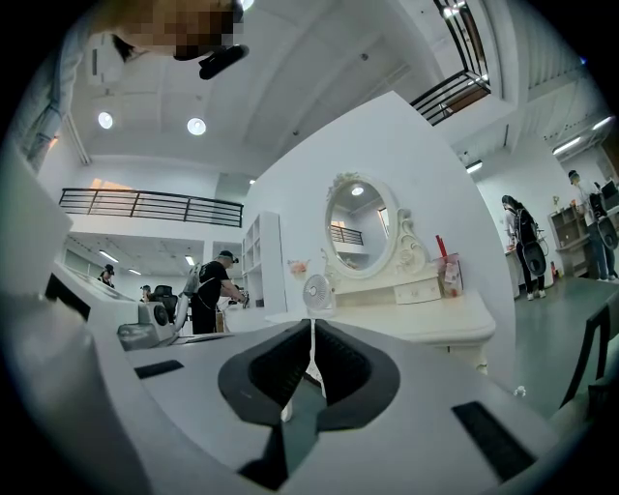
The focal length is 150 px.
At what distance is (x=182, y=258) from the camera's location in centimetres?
347.6

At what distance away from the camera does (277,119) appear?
3.129 metres

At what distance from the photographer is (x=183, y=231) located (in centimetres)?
267.7

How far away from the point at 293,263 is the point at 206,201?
3672 millimetres

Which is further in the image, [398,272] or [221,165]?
[221,165]

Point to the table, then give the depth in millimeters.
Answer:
(425, 318), 284 millimeters

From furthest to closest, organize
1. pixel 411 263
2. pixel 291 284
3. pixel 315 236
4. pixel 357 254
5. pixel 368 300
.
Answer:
pixel 291 284
pixel 315 236
pixel 357 254
pixel 368 300
pixel 411 263

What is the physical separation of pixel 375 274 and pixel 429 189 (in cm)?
49.1

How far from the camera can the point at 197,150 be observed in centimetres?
312.8

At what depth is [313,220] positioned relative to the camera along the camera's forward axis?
46.74 inches

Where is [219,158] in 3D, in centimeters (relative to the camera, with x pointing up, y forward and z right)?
(266.9, 359.1, -276.8)

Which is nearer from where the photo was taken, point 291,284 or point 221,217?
point 291,284

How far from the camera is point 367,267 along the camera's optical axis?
2.638ft

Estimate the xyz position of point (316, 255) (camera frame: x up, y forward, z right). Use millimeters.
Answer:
(-73, 1125, 46)

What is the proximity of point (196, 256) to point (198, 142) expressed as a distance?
127.95 inches

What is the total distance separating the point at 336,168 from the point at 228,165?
14.525 ft

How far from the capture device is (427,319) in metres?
0.274

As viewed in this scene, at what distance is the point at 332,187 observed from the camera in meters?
0.979
